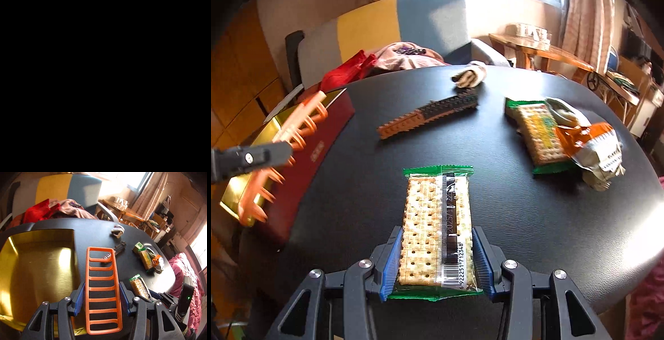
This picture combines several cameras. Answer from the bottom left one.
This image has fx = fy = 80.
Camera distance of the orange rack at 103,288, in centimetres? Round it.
12 centimetres, roughly.
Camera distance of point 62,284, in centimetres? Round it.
17 centimetres, roughly.
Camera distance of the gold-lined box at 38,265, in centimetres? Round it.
18 centimetres, roughly.
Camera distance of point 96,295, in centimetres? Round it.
19 centimetres, roughly.
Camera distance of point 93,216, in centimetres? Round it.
52 centimetres, roughly.
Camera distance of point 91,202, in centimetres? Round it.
73 centimetres, roughly.
